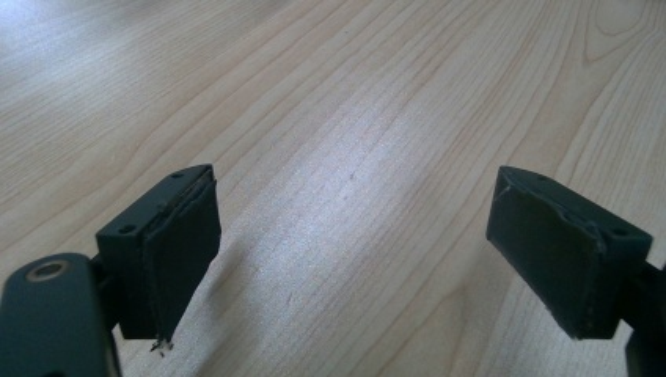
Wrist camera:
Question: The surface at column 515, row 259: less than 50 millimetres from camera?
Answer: no

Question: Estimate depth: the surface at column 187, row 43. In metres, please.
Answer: 0.163 metres

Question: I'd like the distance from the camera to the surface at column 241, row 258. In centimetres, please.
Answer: 11.5 centimetres

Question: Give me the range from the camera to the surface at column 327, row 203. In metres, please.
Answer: 0.126 metres

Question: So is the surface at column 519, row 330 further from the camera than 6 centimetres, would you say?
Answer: yes

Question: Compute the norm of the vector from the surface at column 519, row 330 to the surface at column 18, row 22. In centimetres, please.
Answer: 25.1 centimetres

